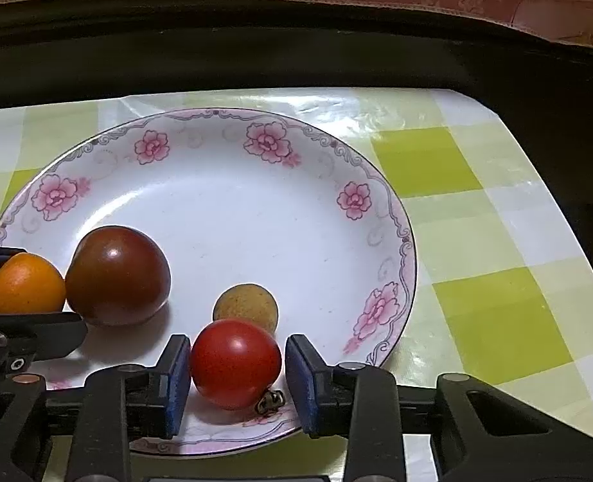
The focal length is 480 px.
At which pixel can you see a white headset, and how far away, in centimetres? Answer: I can't spot any white headset.
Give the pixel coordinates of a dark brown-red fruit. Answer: column 116, row 276
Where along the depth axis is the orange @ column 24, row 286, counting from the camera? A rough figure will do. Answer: The distance between the camera and the orange @ column 24, row 286 comes out to 15 cm.
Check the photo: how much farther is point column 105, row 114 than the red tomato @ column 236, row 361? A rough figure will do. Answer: Relative to the red tomato @ column 236, row 361, point column 105, row 114 is further back by 14 cm.
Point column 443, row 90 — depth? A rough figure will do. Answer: The distance from the camera to point column 443, row 90 is 31 cm.
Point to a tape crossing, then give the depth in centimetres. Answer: There isn't a tape crossing in this view.
